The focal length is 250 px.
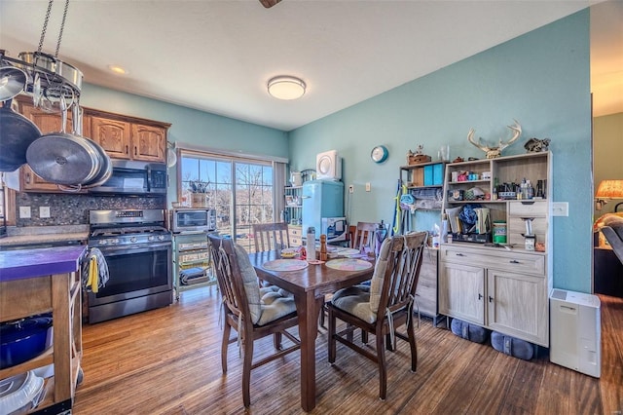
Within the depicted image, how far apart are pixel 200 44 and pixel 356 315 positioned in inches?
111

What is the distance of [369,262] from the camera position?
2.14m

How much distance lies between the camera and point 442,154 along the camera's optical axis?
2.89 m

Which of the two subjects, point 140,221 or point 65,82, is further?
point 140,221

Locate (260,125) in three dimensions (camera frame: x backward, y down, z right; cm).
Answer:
(-486, -157, -98)

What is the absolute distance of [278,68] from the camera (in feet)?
9.57

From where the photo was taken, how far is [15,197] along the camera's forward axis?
278cm

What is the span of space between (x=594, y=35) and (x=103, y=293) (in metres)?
5.58

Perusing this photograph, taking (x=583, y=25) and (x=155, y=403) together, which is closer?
(x=155, y=403)

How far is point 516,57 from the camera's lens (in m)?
2.48

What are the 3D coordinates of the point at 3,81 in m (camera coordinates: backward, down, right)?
(-1.31, -0.65, -1.59)

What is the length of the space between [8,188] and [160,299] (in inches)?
77.1

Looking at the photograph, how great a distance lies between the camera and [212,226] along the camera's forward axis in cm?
382

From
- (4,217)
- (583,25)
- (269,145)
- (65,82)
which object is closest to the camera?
(65,82)

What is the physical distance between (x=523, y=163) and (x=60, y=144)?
3.70 meters

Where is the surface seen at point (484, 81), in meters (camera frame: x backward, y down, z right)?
(-2.69, -1.33, 1.83)

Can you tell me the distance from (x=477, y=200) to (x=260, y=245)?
2429 millimetres

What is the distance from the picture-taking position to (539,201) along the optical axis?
85.4 inches

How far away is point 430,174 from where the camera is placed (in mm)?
2934

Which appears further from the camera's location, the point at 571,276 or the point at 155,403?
the point at 571,276

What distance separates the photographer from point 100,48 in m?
2.52

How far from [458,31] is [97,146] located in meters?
3.17

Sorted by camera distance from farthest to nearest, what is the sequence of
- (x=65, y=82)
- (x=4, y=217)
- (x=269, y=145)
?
(x=269, y=145), (x=4, y=217), (x=65, y=82)
